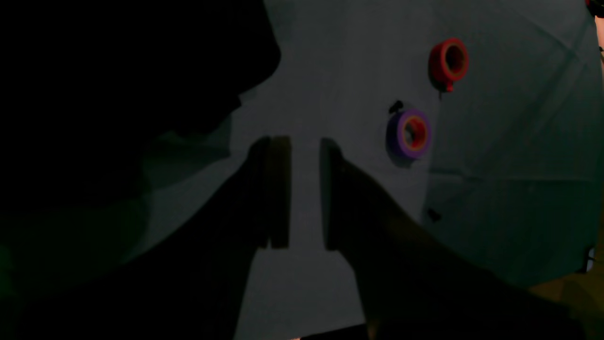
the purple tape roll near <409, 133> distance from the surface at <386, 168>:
49 mm
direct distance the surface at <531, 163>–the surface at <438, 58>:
290 mm
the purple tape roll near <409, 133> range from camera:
282 mm
